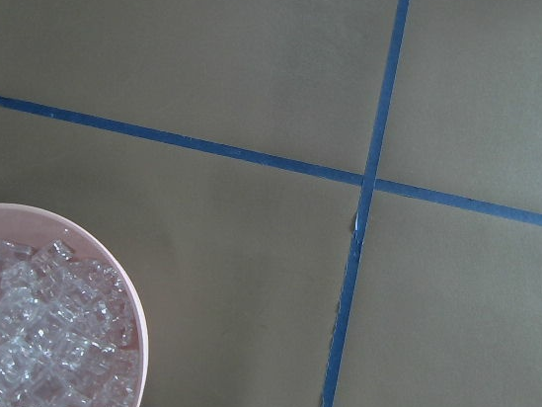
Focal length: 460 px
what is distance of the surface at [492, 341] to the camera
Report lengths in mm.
382 millimeters
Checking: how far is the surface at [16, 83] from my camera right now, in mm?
415 millimeters
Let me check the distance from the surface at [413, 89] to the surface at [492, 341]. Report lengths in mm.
228 millimeters
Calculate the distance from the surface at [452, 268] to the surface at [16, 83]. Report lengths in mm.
423 millimeters
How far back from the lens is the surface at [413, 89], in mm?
417 millimeters
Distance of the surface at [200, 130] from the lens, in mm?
409 millimeters
